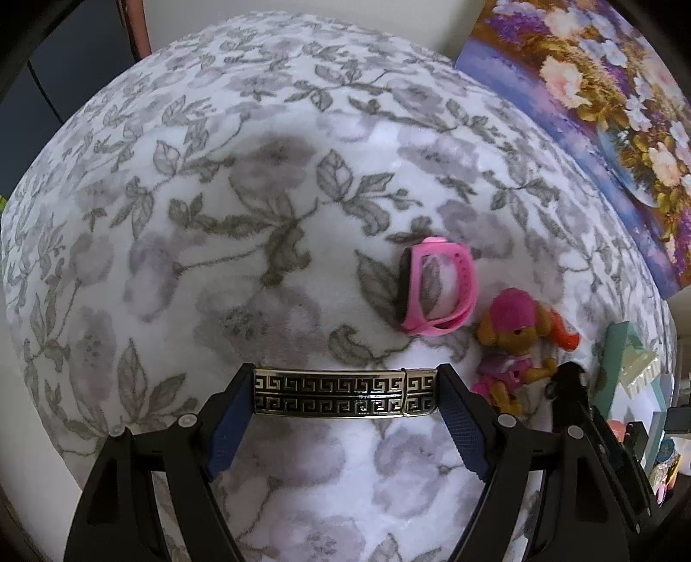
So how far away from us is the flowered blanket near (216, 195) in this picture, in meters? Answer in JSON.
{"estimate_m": 0.162}
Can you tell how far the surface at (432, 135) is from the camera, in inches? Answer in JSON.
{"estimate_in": 7.2}
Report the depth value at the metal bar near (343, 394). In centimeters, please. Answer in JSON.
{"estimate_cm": 10.7}
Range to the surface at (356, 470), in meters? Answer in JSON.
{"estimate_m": 0.129}
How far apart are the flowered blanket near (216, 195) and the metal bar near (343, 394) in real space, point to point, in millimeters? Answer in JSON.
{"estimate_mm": 154}
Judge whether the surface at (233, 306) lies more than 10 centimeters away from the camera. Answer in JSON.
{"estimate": true}
